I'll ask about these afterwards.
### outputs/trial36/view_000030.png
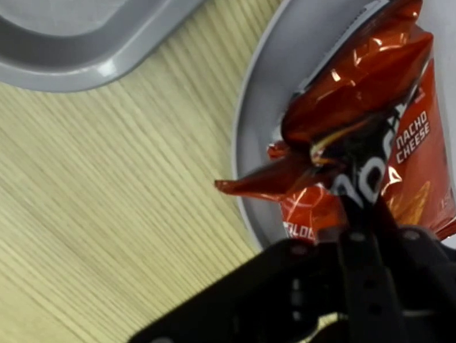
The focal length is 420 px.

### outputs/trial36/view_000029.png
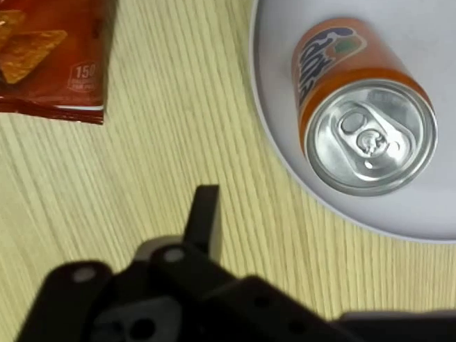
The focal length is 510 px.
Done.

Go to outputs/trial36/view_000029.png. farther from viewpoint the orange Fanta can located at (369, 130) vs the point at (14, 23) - The point at (14, 23)
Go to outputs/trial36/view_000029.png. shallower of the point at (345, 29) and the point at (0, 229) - The point at (345, 29)
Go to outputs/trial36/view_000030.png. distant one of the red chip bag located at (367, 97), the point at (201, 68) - The point at (201, 68)
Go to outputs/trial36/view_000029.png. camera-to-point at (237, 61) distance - 11.7 in
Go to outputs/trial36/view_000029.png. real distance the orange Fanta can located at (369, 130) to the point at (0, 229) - 10.8 in
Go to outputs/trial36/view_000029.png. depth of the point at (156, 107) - 12.4 in
